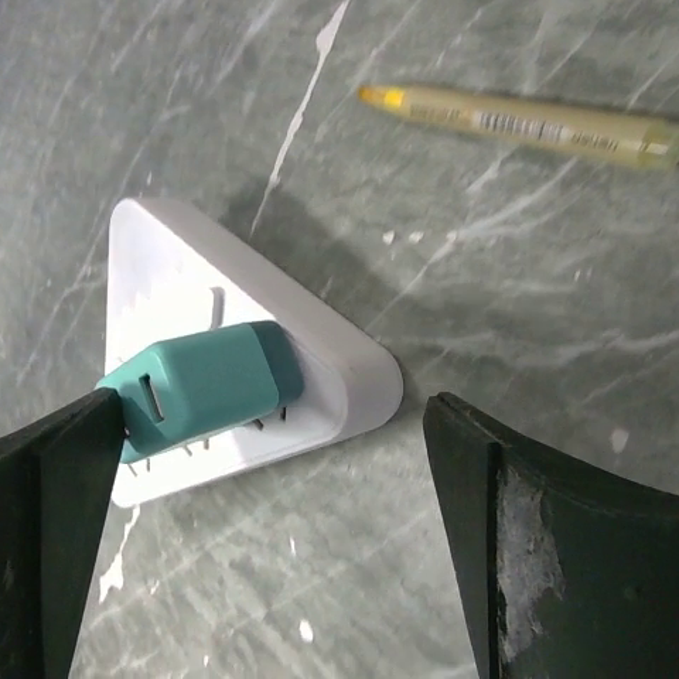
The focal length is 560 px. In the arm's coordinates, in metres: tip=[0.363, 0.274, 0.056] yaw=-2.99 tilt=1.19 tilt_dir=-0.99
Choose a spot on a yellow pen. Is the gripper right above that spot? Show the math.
Yellow pen: pixel (617, 137)
Spot straight below the gripper: (329, 399)
Gap right in the image ~ 0.074 m
Gap up in the image ~ 0.062 m
Image right, in the arm's axes = (cos(yaw), sin(yaw)) = (cos(-2.99), sin(-2.99)) = (-0.989, -0.151)
Image up, in the arm's axes = (-sin(yaw), cos(yaw)) = (0.151, -0.989)
Move = gap right * image right + gap up * image up = 0.074 * (-0.989, -0.151) + 0.062 * (0.151, -0.989) = (-0.064, -0.072) m
Target = tip + move = (0.363, 0.274) + (-0.064, -0.072) = (0.299, 0.202) m
Length of the move = sqrt((-0.064)**2 + (-0.072)**2) = 0.096 m
Lined up (within 0.02 m)? 0.096 >= 0.02, so no
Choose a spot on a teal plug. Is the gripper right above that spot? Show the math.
Teal plug: pixel (190, 388)
Spot straight below the gripper: (329, 399)
Gap right in the image ~ -0.012 m
Gap up in the image ~ 0.003 m
Image right, in the arm's axes = (cos(yaw), sin(yaw)) = (cos(-2.99), sin(-2.99)) = (-0.989, -0.151)
Image up, in the arm's axes = (-sin(yaw), cos(yaw)) = (0.151, -0.989)
Move = gap right * image right + gap up * image up = -0.012 * (-0.989, -0.151) + 0.003 * (0.151, -0.989) = (0.012, -0.001) m
Target = tip + move = (0.363, 0.274) + (0.012, -0.001) = (0.375, 0.273) m
Length of the move = sqrt(0.012**2 + (-0.001)**2) = 0.012 m
Lined up (within 0.02 m)? 0.012 < 0.02, so yes
